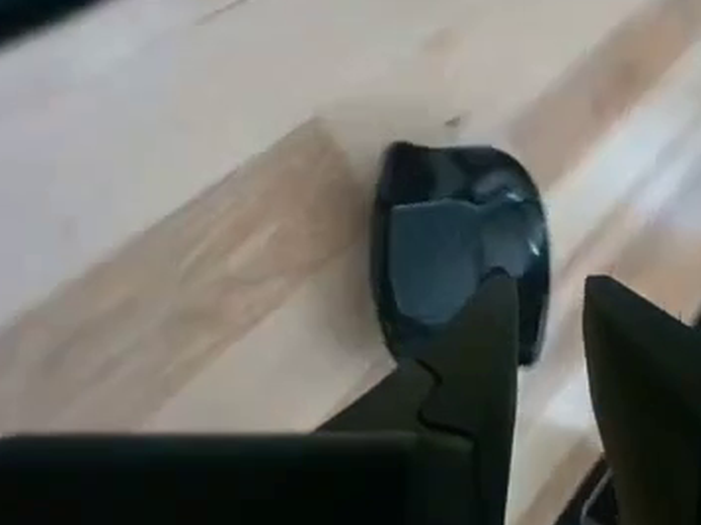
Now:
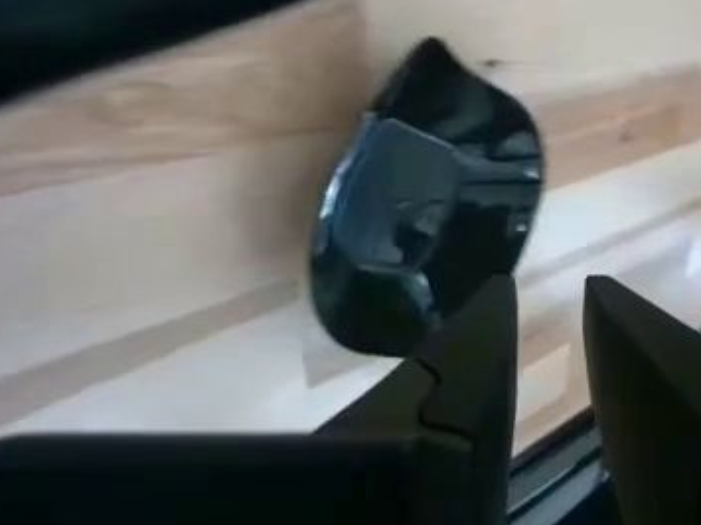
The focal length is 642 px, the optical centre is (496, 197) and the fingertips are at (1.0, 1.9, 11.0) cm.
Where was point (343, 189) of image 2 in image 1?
[389, 273]
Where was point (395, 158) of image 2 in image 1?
[418, 231]
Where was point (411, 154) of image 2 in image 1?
[429, 221]
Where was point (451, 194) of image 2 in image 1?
[475, 235]
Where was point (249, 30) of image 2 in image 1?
[264, 204]
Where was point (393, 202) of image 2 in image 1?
[435, 262]
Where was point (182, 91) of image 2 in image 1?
[244, 272]
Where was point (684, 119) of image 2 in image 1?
[640, 68]
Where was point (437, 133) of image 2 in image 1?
[437, 198]
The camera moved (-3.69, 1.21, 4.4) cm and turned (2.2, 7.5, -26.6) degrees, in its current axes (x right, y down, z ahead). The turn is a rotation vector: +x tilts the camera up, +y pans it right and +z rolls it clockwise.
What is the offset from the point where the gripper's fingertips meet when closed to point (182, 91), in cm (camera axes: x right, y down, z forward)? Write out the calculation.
Same point in image 1: (244, 272)
Lens distortion: small
With the camera's turn undone = (244, 272) rotated by (-2.2, -7.5, 26.6) degrees = (130, 153)
Disparity in y = 153 − 91 = 62 px
Pixels from centre = 153 − 197 = -44 px
Depth = (focal length × move down − pixels from centre × move ahead) / disparity = (642 × 1.21 − (-44) × 4.4) / 62 = (776.82 − (-193.6)) / 62 = 970.42 / 62 = 15.7 cm
Right of the camera = (x − centre x) × depth / focal length = (182 − 496) × 15.7 / 642 = -7.7 cm
Down from the camera = (y − centre y) × depth / focal length = (91 − 197) × 15.7 / 642 = -2.6 cm
From the fingertips = (right, down, depth) − fingertips = (-7.7, -2.6, 15.7) − (1.0, 1.9, 11.0) = (-8.7, -4.5, 4.7) cm
Between the fingers? no
